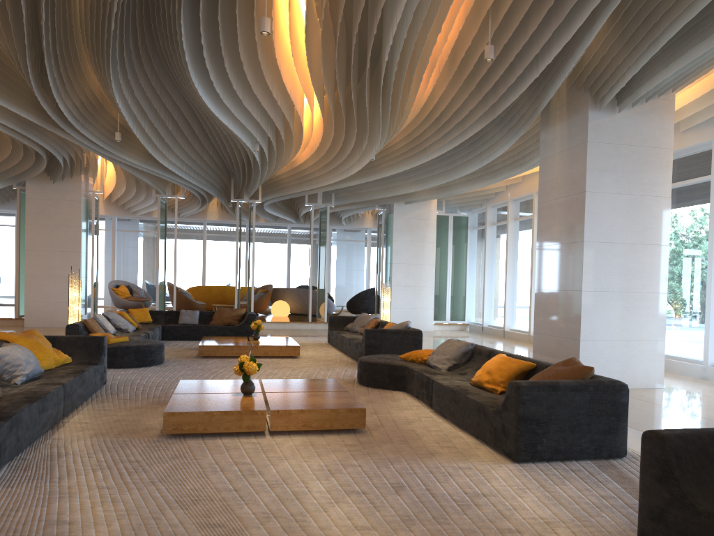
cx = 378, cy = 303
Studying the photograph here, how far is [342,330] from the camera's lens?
41.3ft

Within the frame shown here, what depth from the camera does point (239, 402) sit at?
17.2 ft

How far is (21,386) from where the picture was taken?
208 inches

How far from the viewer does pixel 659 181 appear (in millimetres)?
8016

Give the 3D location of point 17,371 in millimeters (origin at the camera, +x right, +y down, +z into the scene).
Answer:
(-3155, 592, 5399)

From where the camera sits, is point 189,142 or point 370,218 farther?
point 370,218

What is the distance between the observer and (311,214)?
17.7 metres

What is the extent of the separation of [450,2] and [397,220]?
11.4 m

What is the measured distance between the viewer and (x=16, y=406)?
4361 mm

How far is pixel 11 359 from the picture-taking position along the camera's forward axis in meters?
5.40

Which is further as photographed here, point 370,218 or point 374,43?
point 370,218

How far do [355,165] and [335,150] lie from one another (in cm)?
65

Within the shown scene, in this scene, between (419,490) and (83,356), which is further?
(83,356)

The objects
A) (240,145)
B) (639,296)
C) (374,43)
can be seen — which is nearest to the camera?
(639,296)

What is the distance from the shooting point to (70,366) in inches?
259

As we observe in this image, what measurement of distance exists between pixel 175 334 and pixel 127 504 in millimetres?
9574

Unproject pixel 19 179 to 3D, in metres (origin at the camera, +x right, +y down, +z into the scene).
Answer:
(-8.63, -2.98, 14.88)

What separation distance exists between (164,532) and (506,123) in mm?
8125

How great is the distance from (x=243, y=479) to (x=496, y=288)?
1356 centimetres

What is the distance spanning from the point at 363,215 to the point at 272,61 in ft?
51.9

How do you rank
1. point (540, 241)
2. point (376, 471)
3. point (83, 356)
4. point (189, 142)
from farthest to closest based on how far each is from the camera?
point (189, 142) → point (540, 241) → point (83, 356) → point (376, 471)

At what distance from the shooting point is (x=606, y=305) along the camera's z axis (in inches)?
311

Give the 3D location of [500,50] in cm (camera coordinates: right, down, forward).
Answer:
(139, -287, 701)
